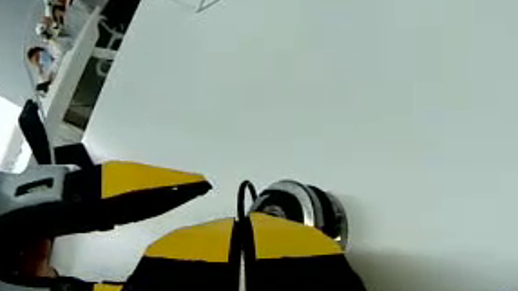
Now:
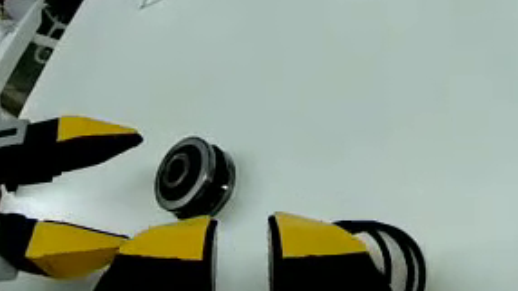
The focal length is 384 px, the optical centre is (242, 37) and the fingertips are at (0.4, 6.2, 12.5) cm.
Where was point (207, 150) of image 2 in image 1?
[307, 197]
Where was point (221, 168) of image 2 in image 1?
[331, 220]
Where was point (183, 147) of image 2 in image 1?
[273, 194]
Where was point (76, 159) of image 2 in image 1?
[131, 212]
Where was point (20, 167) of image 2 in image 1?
[64, 223]
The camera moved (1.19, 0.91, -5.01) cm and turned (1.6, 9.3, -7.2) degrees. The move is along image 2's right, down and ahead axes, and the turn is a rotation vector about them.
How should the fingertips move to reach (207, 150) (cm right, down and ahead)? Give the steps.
In image 1: (307, 197)
Lens distortion: too large to triangulate
Estimated depth: about 17.8 cm
Right of the camera: about -1.7 cm
Down from the camera: about 5.5 cm
Offset = (right, down, depth) - fingertips = (-1.7, 5.5, 17.8) - (0.4, 6.2, 12.5) = (-2.1, -0.7, 5.3) cm
Would closing now pinch that exact spot? no
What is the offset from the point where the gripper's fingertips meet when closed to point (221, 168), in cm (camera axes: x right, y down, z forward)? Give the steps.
In image 1: (331, 220)
Lens distortion: too large to triangulate
Estimated depth: about 17.5 cm
Right of the camera: about -1.0 cm
Down from the camera: about 6.3 cm
Offset = (right, down, depth) - fingertips = (-1.0, 6.3, 17.5) - (0.4, 6.2, 12.5) = (-1.4, 0.1, 5.0) cm
Would closing now pinch that exact spot? no
